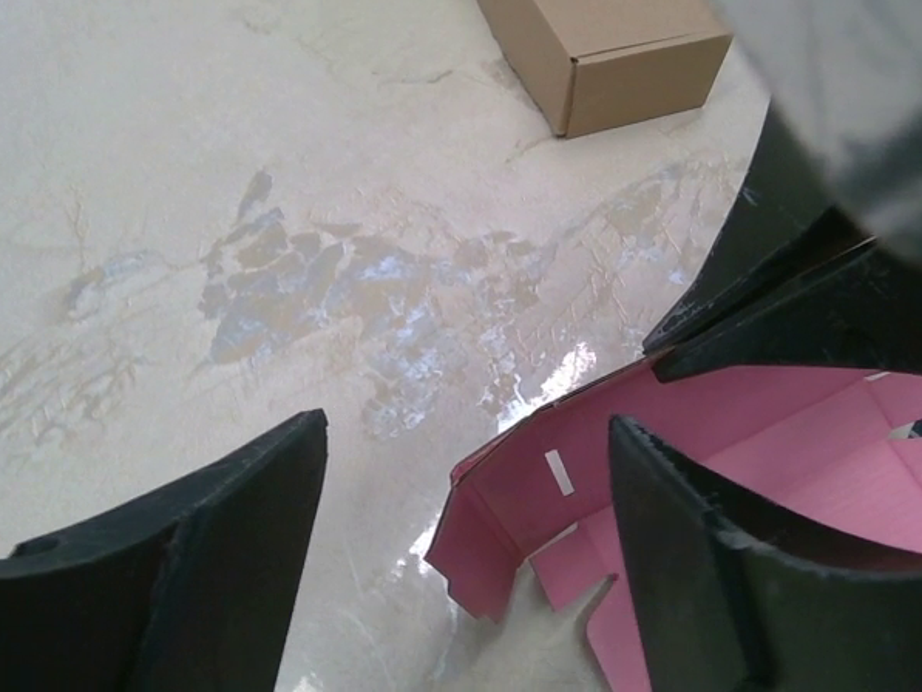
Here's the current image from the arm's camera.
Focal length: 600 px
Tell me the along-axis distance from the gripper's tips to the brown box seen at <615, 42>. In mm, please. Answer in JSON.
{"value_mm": 232}

